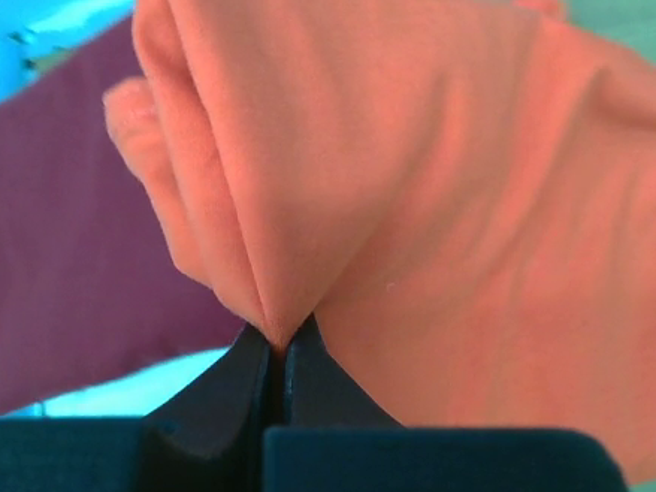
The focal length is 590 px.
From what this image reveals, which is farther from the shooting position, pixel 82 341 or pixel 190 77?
pixel 82 341

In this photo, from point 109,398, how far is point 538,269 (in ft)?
0.827

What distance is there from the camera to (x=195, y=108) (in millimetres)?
141

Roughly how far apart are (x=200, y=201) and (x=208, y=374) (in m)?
0.050

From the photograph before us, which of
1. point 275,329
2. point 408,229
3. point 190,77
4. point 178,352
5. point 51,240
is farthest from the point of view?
point 51,240

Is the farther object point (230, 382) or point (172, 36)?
point (172, 36)

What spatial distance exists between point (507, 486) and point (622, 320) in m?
0.237

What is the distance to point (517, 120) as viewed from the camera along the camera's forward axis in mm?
210

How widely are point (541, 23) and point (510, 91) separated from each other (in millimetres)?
32

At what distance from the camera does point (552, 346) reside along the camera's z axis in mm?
234

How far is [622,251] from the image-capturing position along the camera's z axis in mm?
244

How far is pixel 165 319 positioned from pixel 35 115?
183 mm

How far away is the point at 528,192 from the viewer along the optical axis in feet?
0.712

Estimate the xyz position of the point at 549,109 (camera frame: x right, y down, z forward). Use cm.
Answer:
(8.1, -5.0, 21.5)

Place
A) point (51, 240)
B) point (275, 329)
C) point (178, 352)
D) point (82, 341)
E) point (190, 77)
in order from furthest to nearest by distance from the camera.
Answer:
point (51, 240), point (82, 341), point (178, 352), point (190, 77), point (275, 329)

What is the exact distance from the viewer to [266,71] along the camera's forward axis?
5.81 inches

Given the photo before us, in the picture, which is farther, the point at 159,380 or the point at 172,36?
the point at 159,380

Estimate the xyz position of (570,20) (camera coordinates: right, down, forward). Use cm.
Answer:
(11.7, -10.9, 28.4)

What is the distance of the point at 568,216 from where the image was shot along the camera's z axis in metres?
0.234

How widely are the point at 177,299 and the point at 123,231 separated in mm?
57

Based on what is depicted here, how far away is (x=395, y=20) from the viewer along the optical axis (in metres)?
0.178

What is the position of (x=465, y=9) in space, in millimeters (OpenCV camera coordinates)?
(45, -78, 193)

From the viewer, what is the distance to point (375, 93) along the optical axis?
16.9cm
